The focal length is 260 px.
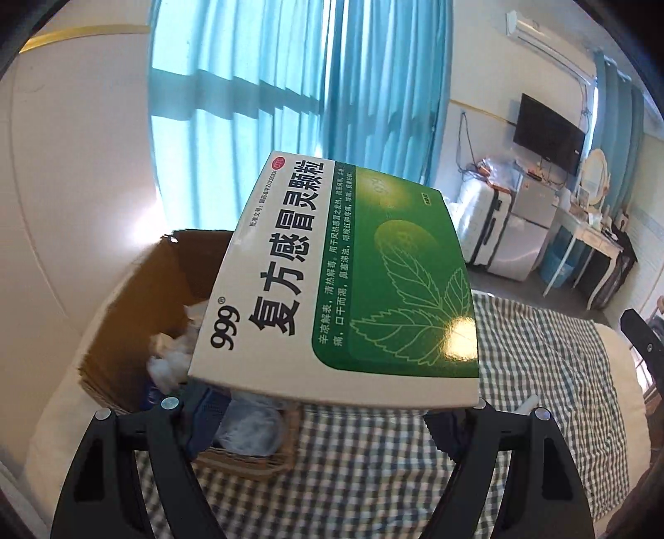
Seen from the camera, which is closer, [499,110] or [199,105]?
[199,105]

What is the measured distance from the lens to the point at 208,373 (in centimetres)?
6.0

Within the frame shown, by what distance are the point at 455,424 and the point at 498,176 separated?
5.815ft

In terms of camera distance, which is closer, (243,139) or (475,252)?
(243,139)

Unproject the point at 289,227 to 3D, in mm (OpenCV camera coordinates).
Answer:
(-12, -20, 90)

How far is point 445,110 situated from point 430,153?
1.233 ft

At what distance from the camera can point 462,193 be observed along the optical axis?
1.571 meters

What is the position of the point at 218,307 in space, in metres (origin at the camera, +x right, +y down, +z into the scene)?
(-0.030, 0.007, 0.070)

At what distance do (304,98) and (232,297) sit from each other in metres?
1.692

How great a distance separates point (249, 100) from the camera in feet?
2.508

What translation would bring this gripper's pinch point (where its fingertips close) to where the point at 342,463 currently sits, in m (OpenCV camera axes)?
(0.026, 0.185, 0.126)

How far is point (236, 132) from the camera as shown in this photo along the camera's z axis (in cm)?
78.8

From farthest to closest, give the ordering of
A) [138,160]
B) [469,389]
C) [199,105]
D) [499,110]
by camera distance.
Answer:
[499,110] → [199,105] → [138,160] → [469,389]

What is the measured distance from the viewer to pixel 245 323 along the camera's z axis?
6.9 cm

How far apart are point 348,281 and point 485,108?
207.2 cm

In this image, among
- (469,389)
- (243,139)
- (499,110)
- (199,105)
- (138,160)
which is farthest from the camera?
(499,110)

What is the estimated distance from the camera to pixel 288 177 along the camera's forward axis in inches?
4.17

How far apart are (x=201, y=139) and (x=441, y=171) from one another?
1653 mm

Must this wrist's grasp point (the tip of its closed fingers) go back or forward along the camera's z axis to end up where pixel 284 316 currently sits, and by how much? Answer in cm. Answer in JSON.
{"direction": "back", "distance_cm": 5.9}

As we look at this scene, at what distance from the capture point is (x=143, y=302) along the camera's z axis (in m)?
0.273

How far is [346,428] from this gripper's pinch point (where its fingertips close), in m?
0.225

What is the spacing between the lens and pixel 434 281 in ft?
0.283

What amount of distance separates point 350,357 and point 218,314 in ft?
0.128

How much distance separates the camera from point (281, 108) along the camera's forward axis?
3.649 ft

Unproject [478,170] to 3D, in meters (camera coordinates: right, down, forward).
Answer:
(1.100, -0.799, 1.423)

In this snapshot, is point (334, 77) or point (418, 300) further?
point (334, 77)

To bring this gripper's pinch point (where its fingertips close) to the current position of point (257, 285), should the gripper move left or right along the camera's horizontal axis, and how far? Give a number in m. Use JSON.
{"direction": "left", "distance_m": 0.019}
